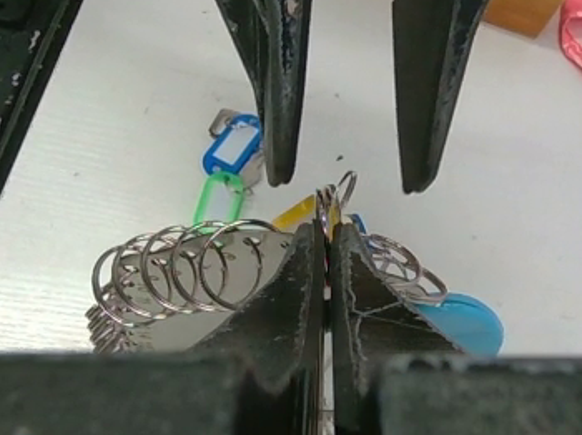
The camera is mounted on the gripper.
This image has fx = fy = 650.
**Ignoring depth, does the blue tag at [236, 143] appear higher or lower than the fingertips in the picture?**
higher

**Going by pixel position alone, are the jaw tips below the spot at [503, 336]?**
no

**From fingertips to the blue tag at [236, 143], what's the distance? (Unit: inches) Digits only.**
9.5

